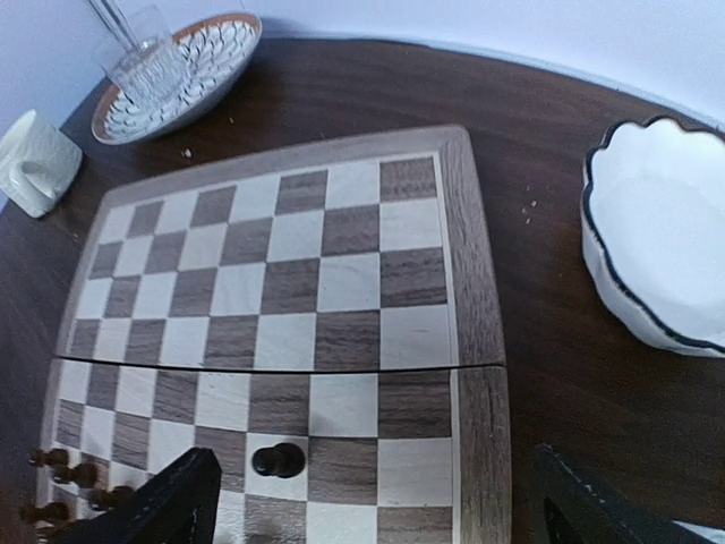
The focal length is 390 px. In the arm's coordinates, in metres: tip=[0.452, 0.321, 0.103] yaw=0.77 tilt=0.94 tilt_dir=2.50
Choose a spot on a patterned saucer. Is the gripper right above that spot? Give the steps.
Patterned saucer: pixel (218, 45)
Where the gripper would land: (404, 471)
Offset right in the picture ~ -0.184 m
Offset up in the picture ~ 0.404 m
Picture right, in the arm's axes = (cos(yaw), sin(yaw)) = (cos(0.77), sin(0.77)) = (0.718, 0.696)
Picture up, in the arm's axes = (-sin(yaw), cos(yaw)) = (-0.696, 0.718)
Move = offset right * picture right + offset up * picture up = -0.184 * (0.718, 0.696) + 0.404 * (-0.696, 0.718) = (-0.413, 0.162) m
New position = tip + move = (0.452, 0.321) + (-0.413, 0.162) = (0.039, 0.483) m
Length of the move = sqrt((-0.413)**2 + 0.162**2) = 0.444 m
Lined up (within 0.02 m)? 0.444 >= 0.02, so no
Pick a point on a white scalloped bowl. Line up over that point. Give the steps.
White scalloped bowl: pixel (653, 201)
Where the gripper would land: (404, 471)
Offset right in the picture ~ 0.159 m
Offset up in the picture ~ 0.128 m
Picture right, in the arm's axes = (cos(yaw), sin(yaw)) = (cos(0.77), sin(0.77)) = (0.718, 0.696)
Picture up, in the arm's axes = (-sin(yaw), cos(yaw)) = (-0.696, 0.718)
Move = offset right * picture right + offset up * picture up = 0.159 * (0.718, 0.696) + 0.128 * (-0.696, 0.718) = (0.025, 0.203) m
New position = tip + move = (0.452, 0.321) + (0.025, 0.203) = (0.477, 0.524) m
Length of the move = sqrt(0.025**2 + 0.203**2) = 0.205 m
Lined up before the move (within 0.02 m)? 0.205 >= 0.02, so no
